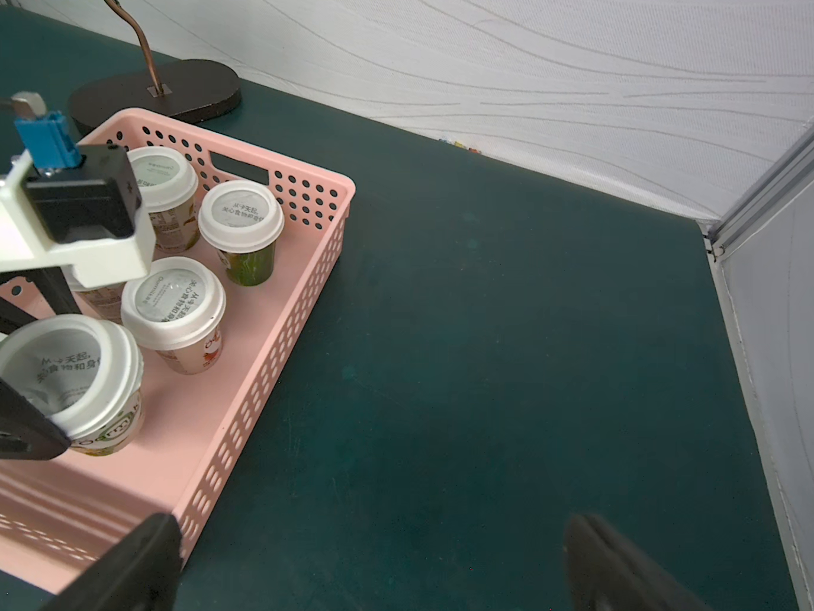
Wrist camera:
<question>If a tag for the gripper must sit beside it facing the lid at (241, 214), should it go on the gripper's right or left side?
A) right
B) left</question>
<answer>B) left</answer>
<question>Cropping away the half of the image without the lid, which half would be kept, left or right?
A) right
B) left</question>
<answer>B) left</answer>
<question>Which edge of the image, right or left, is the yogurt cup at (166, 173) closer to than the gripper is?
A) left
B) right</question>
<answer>A) left</answer>
